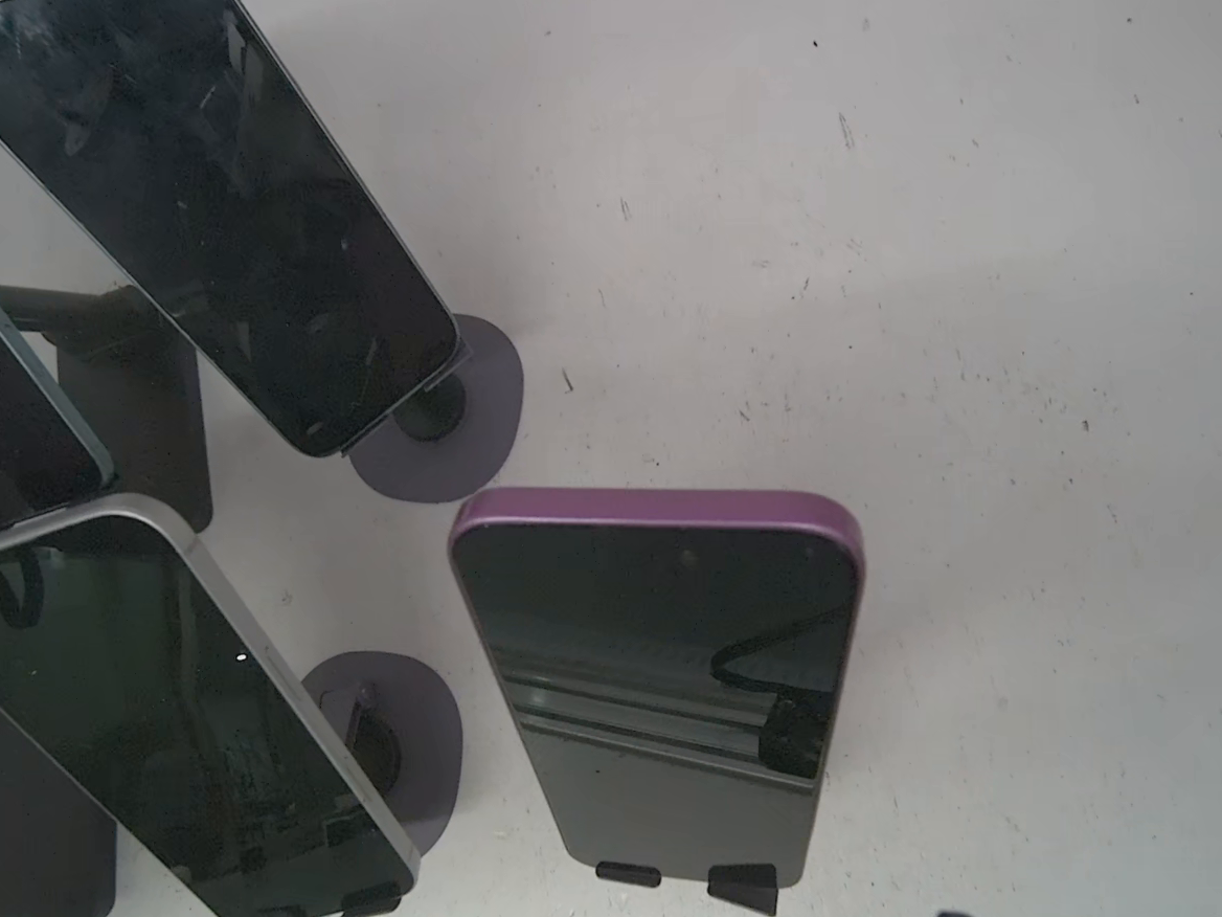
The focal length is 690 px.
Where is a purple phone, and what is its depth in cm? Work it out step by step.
Location: (656, 683)
Edges: (484, 647), (836, 713)
Span in the image = √((836 - 484)² + (713 - 647)²) = 358 px
True span ≈ 6.9 cm
Depth = focal length · true span / span in the image = 690 · 6.9 / 358 = 13.3 cm
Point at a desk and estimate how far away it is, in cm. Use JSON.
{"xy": [1150, 335], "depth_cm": 26.1}
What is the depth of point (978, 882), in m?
0.241
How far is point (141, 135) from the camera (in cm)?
18.7
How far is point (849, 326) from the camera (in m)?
0.285
